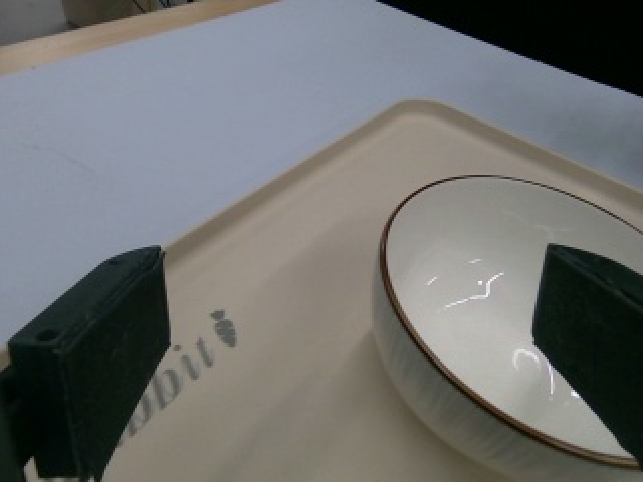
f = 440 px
what depth is the spot at (619, 211) at
Measure in mm.
290

does the spot at (330, 235) exceed 500 millimetres in distance from the camera
(Y/N)
N

distance from camera to the spot at (489, 246), in mm?
195

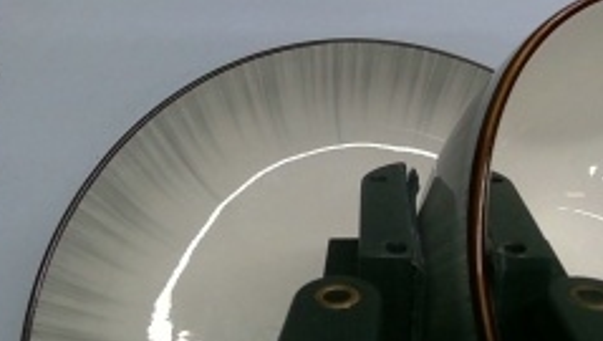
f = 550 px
what depth is the spot at (586, 319) at
Measure in mm.
61

does the spot at (425, 145) exceed 120 millimetres in distance from the camera
(Y/N)
Y

distance from camera to the spot at (508, 284), in mm?
69

